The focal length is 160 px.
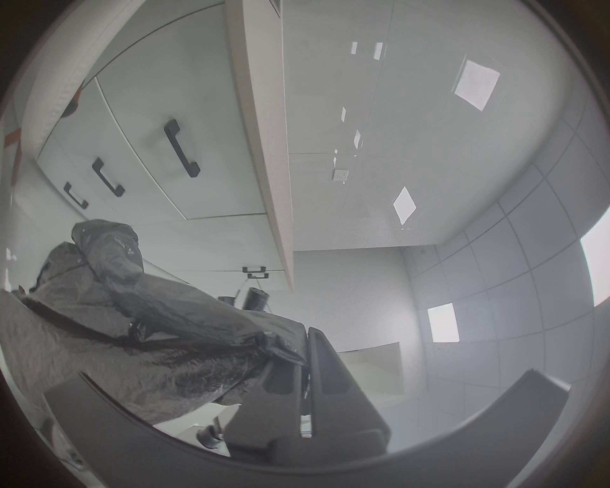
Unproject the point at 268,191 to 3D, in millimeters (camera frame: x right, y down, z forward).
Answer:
(-68, -99, 298)

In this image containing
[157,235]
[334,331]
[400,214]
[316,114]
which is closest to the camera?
[157,235]

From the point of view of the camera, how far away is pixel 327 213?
131.5cm

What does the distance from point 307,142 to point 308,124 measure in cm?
10.5

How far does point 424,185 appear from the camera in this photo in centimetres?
102.2

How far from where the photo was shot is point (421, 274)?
93.18 inches

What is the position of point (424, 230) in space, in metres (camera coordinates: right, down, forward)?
(1.317, -0.161, 1.581)

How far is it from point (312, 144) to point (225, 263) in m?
0.72

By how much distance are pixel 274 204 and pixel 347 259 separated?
258.7 cm

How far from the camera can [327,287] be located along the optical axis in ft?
8.41

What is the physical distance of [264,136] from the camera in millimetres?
225

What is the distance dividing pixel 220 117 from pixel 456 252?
2595 mm

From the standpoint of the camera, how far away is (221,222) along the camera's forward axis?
39.9 centimetres

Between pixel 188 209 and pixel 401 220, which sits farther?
pixel 401 220

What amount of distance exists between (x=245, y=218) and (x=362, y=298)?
253.7 centimetres

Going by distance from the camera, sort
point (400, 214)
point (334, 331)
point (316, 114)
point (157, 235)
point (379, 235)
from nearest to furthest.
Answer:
point (157, 235), point (316, 114), point (400, 214), point (379, 235), point (334, 331)

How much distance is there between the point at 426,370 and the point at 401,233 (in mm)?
2382

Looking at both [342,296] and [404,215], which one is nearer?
[404,215]

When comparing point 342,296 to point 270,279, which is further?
point 342,296

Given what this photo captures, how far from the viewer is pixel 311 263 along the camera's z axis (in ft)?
8.97

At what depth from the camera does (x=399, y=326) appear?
2.29m

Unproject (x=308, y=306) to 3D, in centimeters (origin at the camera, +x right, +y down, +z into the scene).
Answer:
(4.4, 94.3, 243.3)

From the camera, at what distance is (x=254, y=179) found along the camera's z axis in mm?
289
